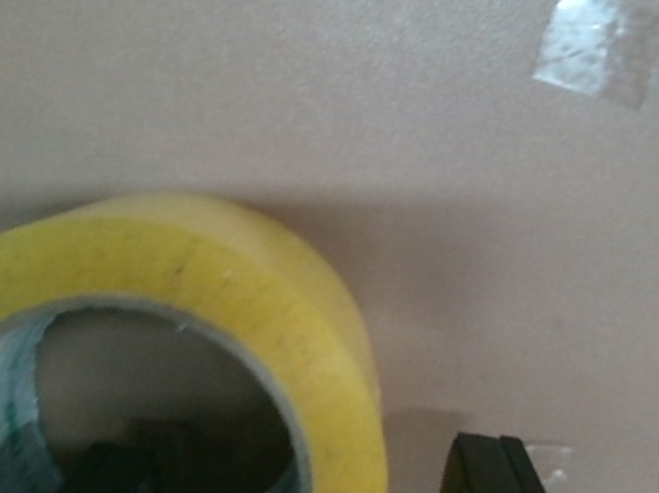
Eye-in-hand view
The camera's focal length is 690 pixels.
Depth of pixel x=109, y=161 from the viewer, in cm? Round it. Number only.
17
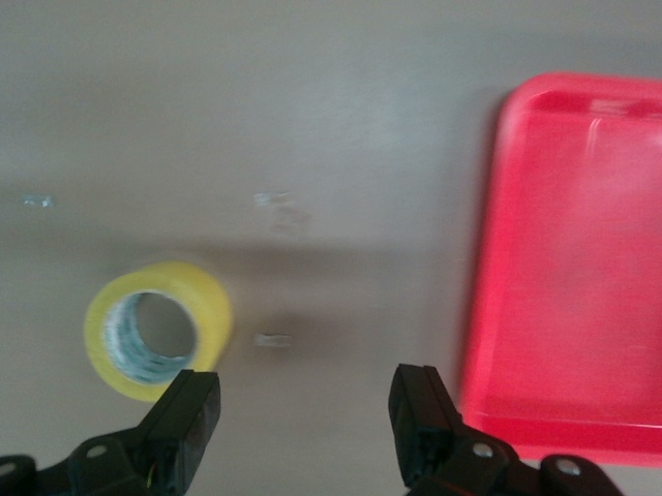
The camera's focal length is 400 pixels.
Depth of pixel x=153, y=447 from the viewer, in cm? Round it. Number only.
11
